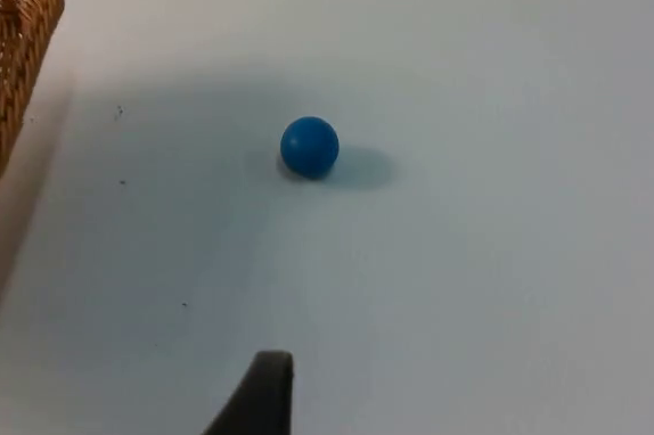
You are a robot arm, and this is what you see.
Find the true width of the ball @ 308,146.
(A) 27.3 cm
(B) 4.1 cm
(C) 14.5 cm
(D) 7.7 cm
(B) 4.1 cm

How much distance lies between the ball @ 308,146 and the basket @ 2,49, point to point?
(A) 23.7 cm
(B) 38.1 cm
(A) 23.7 cm

